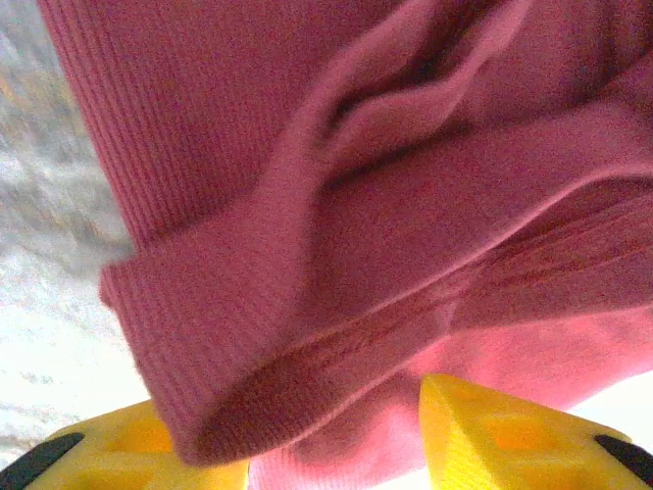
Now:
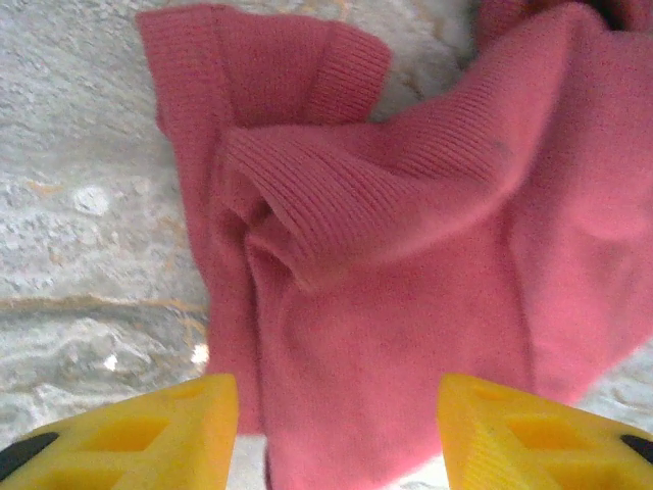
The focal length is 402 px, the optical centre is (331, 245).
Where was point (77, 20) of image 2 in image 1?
out of view
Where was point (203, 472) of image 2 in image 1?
on the gripper
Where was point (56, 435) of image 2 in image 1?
on the gripper
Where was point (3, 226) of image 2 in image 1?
out of view
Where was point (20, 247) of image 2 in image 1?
out of view
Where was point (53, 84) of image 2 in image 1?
out of view
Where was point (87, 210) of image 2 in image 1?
out of view
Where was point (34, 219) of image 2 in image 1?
out of view
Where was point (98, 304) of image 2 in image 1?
out of view
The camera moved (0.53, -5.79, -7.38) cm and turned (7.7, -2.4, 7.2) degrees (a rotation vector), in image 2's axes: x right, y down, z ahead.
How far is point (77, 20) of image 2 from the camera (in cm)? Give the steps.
Match in image 1: out of view, so can't triangulate
Estimated depth ≈ 11.3 cm
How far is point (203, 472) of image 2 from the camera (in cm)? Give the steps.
Match in image 1: it moves with the camera, so can't triangulate
Estimated depth ≈ 7.3 cm
